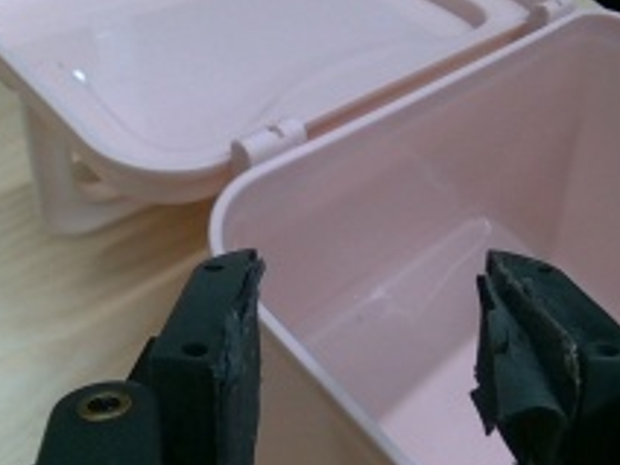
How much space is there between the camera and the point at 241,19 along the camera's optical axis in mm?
269

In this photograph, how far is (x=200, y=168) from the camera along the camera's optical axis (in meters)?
0.170

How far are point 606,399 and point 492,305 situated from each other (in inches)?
1.19

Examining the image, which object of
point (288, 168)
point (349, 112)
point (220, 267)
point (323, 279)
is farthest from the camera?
point (323, 279)

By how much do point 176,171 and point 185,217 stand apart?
0.140 metres

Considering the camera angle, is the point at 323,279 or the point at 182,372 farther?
the point at 323,279

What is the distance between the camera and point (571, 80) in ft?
0.908

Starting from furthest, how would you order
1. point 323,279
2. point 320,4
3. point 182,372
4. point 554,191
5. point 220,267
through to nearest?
point 554,191 > point 320,4 > point 323,279 > point 220,267 > point 182,372

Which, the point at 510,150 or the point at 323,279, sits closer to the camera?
the point at 323,279

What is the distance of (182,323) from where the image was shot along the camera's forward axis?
8.4 centimetres

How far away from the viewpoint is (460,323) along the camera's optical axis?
303 millimetres

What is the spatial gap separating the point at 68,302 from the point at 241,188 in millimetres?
143

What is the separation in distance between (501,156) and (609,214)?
5.8 cm

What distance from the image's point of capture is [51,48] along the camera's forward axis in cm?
23.3

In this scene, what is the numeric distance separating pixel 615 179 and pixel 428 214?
0.087 m

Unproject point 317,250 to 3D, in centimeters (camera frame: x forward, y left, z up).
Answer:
(23.0, -0.3, -0.7)

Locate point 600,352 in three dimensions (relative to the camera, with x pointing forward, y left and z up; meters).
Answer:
(0.074, -0.035, -0.014)

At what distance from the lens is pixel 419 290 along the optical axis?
1.014 feet

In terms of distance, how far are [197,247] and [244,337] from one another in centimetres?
21.2

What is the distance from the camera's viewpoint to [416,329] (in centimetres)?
29.5

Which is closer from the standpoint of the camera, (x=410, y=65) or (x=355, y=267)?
(x=410, y=65)

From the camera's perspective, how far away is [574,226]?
1.034 feet

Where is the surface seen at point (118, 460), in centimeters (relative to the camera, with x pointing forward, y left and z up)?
(6.1, 1.9, -2.2)
